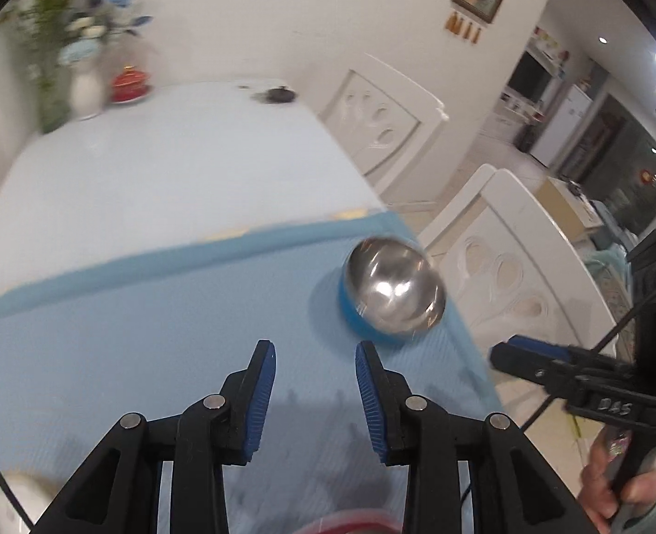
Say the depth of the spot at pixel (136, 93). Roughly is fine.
In camera coordinates, the spot at pixel (136, 93) has a depth of 46 centimeters.
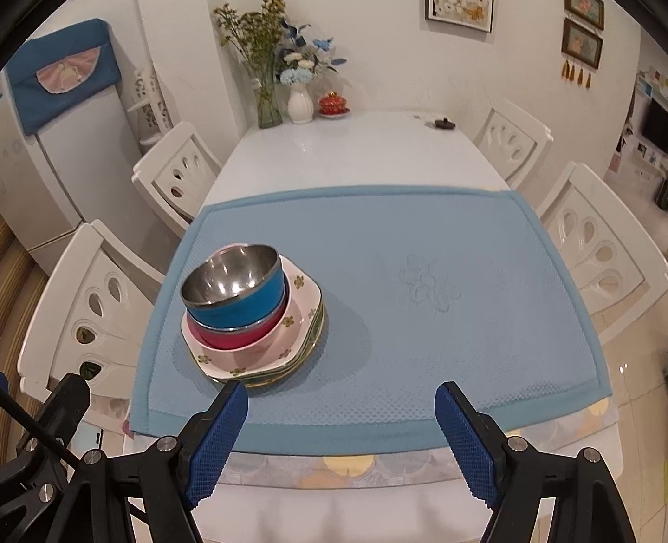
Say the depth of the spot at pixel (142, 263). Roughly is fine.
In camera coordinates, the spot at pixel (142, 263) has a depth of 50 centimeters.
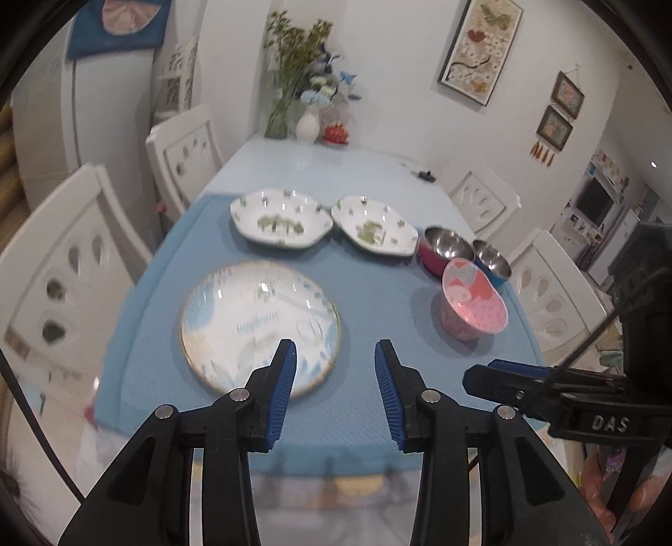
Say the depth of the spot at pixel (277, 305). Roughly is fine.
In camera coordinates, the spot at pixel (277, 305) has a depth of 33 centimeters.
